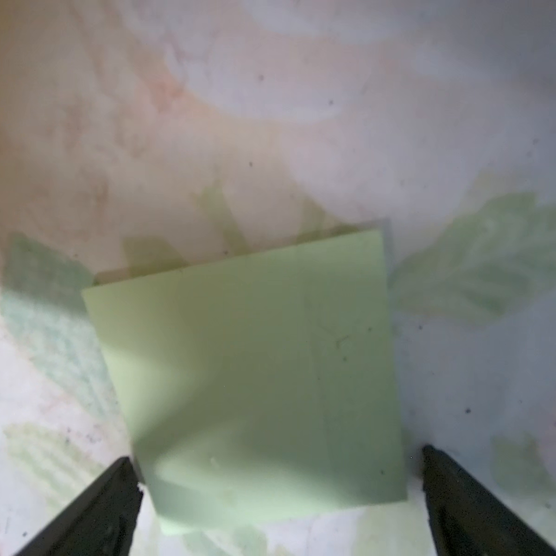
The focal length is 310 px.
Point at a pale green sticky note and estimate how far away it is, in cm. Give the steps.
Location: (256, 375)
Edge pixels: (124, 418), (393, 363)
Apparent size = sqrt((393 - 124)^2 + (418 - 363)^2) = 275 px
Real size ≈ 8.0 cm
Depth = focal length * real size / apparent size = 310 * 8.0 / 275 = 9.0 cm
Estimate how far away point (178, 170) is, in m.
0.08
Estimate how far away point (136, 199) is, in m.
0.08
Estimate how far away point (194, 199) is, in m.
0.08
